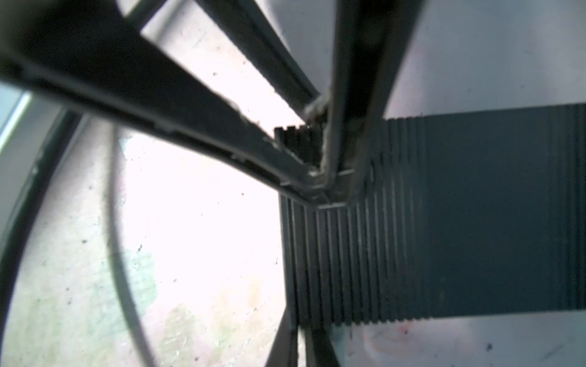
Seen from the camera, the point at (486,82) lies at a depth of 9.3 cm.
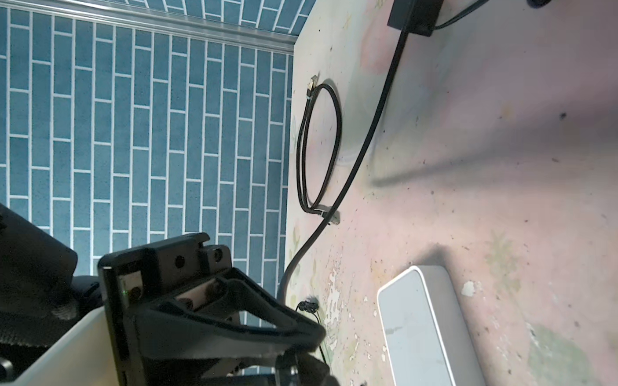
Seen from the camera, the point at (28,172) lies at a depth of 64.1 cm.
